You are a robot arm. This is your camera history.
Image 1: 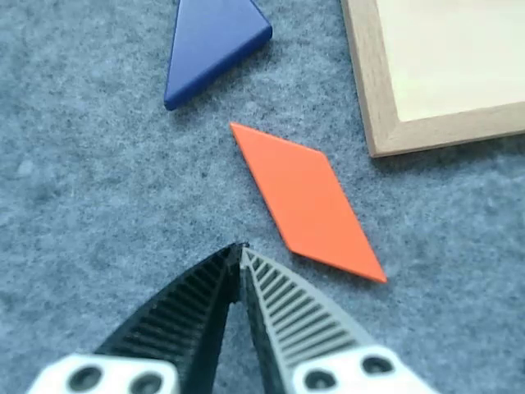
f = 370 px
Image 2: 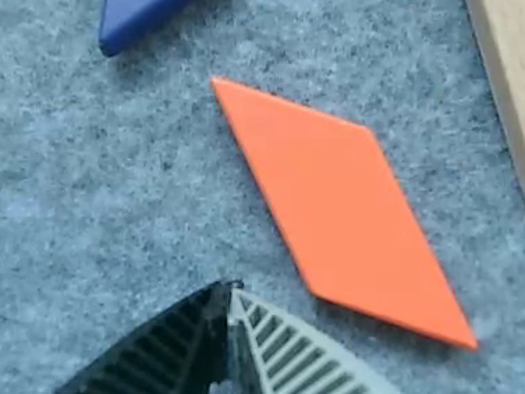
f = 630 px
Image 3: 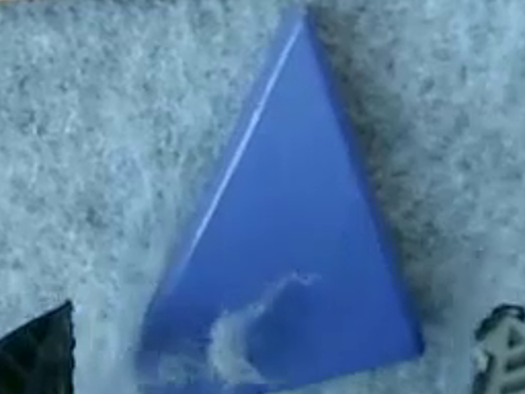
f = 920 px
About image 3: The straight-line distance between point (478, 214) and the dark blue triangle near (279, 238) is 1 inch.
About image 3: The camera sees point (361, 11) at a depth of 5 inches.
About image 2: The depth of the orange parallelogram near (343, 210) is 5 inches.
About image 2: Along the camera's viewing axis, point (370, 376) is 4 inches out.
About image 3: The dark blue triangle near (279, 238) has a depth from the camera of 5 inches.
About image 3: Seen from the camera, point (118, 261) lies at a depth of 5 inches.
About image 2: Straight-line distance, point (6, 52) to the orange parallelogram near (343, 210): 3 inches.
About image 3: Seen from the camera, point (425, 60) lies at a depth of 5 inches.
